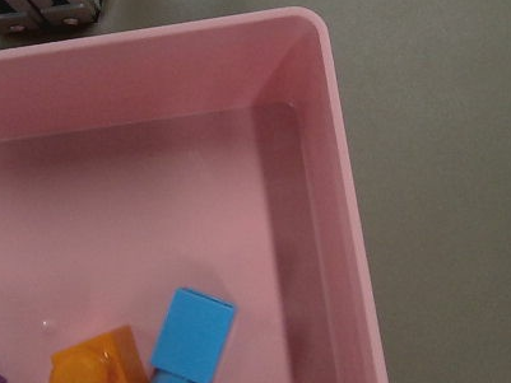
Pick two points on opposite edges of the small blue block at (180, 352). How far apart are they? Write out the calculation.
Actual size ≈ 3.0 cm
Edges: (157, 344), (216, 365)
Size in the image = √((216 - 157)² + (365 - 344)²) = 63 px
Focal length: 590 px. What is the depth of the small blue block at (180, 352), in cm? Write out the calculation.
Distance = focal length × actual size / size in the image = 590 × 3.0 / 63 = 28.1 cm
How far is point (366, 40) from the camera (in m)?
0.35
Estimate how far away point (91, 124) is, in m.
0.34
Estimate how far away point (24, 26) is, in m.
0.36
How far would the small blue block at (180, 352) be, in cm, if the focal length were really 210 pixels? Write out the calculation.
Distance = focal length × actual size / size in the image = 210 × 3.0 / 63 = 10.0 cm
